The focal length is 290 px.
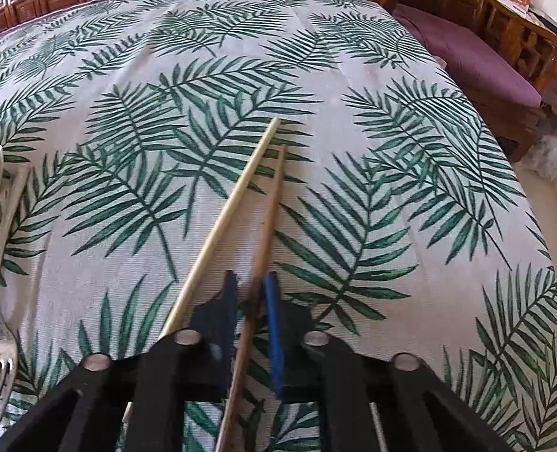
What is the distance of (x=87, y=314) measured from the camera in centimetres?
11.3

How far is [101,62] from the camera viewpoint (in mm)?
228

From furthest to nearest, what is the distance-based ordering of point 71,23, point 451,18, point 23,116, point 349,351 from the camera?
point 451,18 > point 71,23 > point 23,116 > point 349,351

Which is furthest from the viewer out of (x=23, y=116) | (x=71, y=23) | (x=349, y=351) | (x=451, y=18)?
(x=451, y=18)

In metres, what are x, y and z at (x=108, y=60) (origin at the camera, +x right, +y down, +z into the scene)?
(-0.173, -0.172, 0.230)

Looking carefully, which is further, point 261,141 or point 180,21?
point 180,21

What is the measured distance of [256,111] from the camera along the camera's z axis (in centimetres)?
19.5

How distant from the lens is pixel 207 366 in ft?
0.233

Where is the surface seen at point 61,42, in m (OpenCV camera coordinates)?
(-0.298, -0.256, 0.262)

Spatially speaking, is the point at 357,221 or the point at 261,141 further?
the point at 261,141

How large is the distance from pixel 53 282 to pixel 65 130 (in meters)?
0.127

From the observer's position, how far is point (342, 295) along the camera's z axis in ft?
0.438

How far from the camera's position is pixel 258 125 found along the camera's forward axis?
0.615 ft

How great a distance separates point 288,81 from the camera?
0.724ft

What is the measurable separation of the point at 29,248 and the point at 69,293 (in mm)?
45

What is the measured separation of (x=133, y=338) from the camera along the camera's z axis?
0.112m

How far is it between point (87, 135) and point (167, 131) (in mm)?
64

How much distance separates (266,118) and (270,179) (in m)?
0.055

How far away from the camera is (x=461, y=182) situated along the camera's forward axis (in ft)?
0.599

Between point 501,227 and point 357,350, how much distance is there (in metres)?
0.144

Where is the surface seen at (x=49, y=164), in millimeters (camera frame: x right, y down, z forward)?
(-159, -42, 155)

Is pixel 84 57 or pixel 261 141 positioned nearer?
pixel 261 141

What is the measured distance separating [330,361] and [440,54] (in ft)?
2.456
